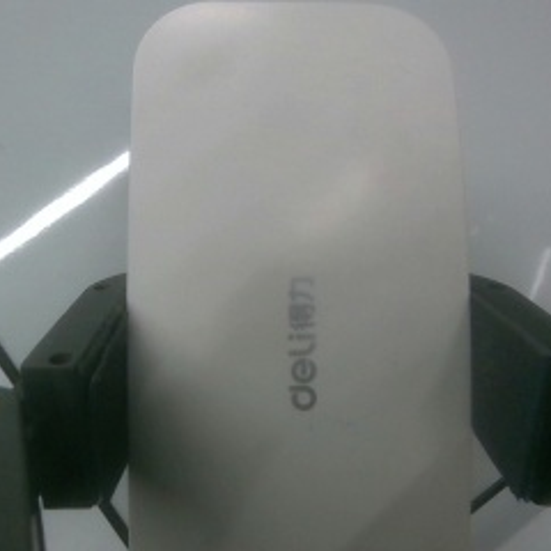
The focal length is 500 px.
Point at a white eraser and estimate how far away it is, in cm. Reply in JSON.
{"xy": [297, 272], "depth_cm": 8.8}
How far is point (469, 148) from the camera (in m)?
0.149
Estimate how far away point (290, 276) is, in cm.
8.8
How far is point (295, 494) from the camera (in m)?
0.085
